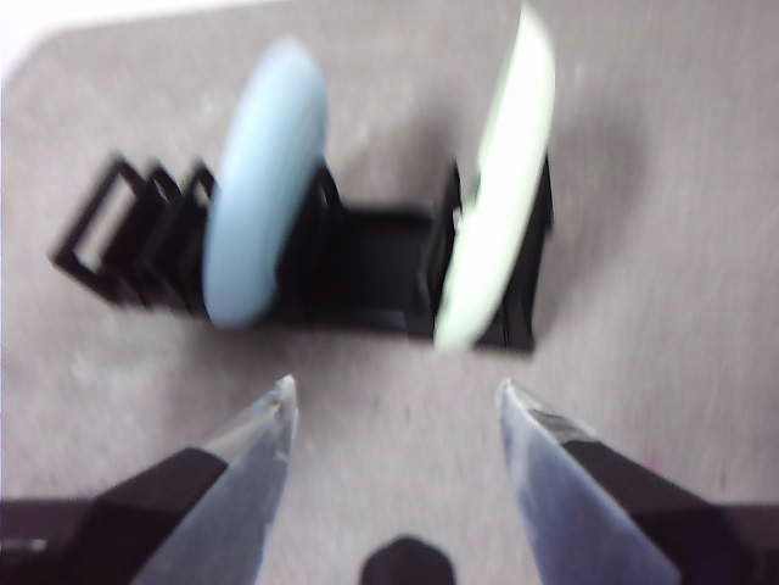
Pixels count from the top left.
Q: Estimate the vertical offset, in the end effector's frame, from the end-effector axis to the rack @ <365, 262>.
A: 7.4 cm down
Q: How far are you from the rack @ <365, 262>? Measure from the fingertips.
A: 33.9 cm
